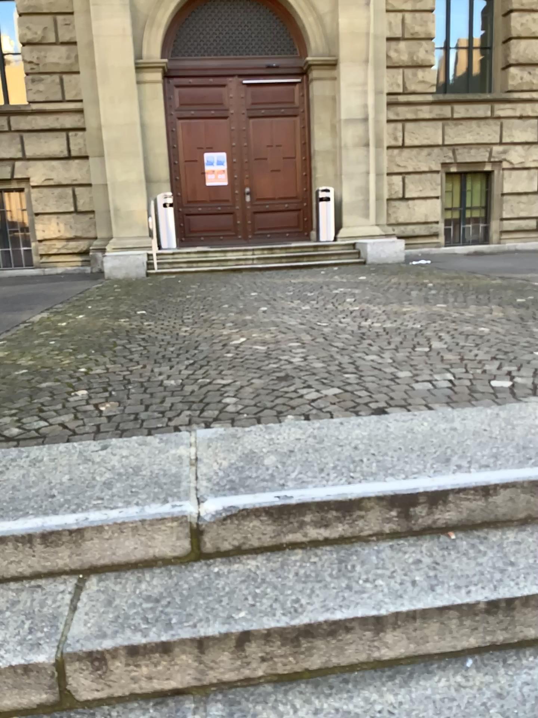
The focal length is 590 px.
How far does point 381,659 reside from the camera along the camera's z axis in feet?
4.81

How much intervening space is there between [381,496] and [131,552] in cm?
75

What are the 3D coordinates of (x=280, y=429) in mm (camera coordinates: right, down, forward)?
(50, 312, 2344)

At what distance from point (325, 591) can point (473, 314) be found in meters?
3.43

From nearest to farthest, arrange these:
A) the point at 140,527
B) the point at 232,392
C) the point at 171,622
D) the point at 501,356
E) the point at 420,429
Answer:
the point at 171,622
the point at 140,527
the point at 420,429
the point at 232,392
the point at 501,356

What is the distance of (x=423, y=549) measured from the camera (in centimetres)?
169

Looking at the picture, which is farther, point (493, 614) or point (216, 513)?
point (216, 513)

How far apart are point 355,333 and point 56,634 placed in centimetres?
302

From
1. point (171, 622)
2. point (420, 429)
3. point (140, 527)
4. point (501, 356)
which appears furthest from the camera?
point (501, 356)

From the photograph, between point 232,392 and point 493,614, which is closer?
point 493,614

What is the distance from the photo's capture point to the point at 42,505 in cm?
179

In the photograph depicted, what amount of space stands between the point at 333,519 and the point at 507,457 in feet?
2.15

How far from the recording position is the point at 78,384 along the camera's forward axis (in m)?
3.19

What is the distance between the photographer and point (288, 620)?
1432 millimetres

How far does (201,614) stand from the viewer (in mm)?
1466

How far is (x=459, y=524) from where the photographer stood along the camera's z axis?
1.78 metres

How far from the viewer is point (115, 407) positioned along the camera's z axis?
2.74 meters

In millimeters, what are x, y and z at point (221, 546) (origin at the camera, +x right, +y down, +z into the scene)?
(-136, 572, 1715)

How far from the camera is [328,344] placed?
3834mm

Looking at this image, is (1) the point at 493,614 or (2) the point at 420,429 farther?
(2) the point at 420,429

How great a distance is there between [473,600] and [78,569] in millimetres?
1069

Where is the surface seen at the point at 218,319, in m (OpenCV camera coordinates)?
(-0.41, -0.26, 4.87)

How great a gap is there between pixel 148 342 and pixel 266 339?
2.80 feet
